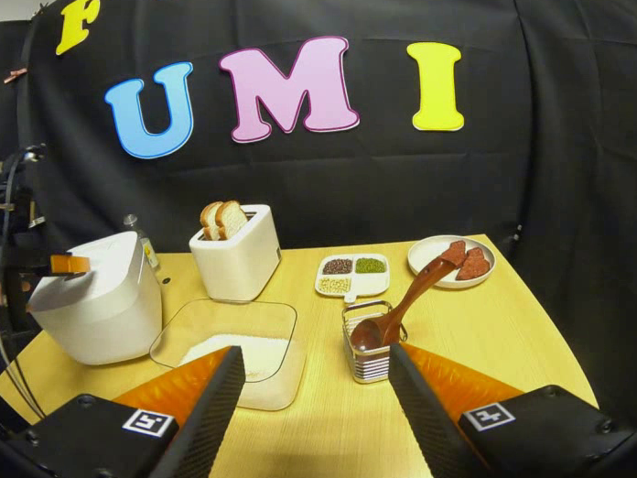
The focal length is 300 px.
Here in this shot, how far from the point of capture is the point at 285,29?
61.1cm

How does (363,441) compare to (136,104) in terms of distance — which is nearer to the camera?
(363,441)

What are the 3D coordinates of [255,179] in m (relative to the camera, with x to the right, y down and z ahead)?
(-0.180, -0.191, 0.817)

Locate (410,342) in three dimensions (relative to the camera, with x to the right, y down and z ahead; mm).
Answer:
(148, 192, 434)

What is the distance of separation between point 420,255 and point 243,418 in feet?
1.755

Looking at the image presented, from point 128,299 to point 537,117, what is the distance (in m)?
1.215

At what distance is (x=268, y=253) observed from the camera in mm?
674

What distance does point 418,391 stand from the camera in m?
0.098

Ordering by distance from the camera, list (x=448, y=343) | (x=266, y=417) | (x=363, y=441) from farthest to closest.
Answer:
(x=448, y=343) → (x=266, y=417) → (x=363, y=441)

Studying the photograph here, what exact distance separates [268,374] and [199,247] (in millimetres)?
300

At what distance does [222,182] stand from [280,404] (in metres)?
0.690

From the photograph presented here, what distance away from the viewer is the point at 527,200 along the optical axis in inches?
32.70

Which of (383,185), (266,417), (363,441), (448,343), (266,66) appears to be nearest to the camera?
(363,441)

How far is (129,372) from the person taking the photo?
1.365 feet

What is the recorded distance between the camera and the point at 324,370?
16.10 inches

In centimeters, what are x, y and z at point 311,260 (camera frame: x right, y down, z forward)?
(-1.7, 6.1, 73.3)

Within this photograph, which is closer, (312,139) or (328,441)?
(328,441)

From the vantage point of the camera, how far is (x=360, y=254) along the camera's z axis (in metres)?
0.719

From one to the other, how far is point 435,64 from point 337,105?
331 mm

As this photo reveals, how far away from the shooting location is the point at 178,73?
0.650 m

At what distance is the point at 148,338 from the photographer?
17.57 inches

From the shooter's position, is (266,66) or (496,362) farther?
(266,66)

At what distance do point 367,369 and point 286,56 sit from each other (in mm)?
827
